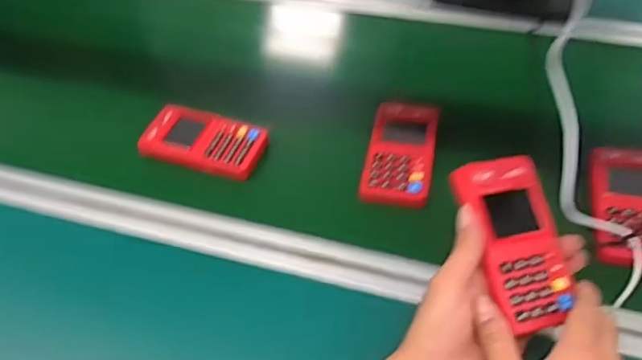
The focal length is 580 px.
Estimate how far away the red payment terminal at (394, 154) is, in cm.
64.2
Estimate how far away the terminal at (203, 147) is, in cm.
66.9
